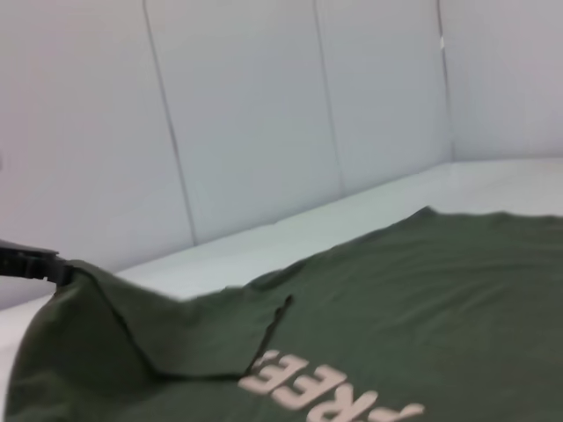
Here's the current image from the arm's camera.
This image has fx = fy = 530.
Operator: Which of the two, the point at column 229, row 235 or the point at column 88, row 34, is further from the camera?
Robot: The point at column 229, row 235.
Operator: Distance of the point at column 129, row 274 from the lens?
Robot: Roughly 88.8 cm.
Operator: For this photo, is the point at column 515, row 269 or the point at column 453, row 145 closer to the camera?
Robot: The point at column 515, row 269.
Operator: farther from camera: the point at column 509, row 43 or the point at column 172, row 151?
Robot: The point at column 509, row 43.
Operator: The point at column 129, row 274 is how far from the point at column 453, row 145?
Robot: Roughly 94.0 cm.
